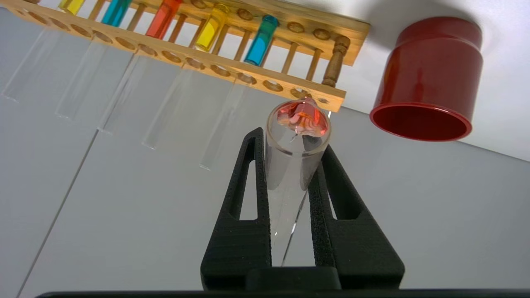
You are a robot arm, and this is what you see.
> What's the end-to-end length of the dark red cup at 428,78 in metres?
0.114 metres
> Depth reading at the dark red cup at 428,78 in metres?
0.213 metres
